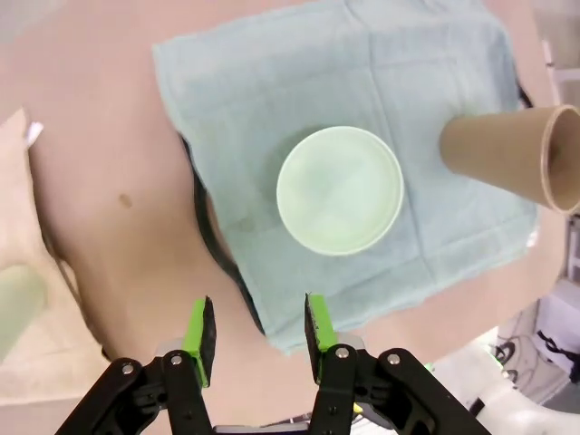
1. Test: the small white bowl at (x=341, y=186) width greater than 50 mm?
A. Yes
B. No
A
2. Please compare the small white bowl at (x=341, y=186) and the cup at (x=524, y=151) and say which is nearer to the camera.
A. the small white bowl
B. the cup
B
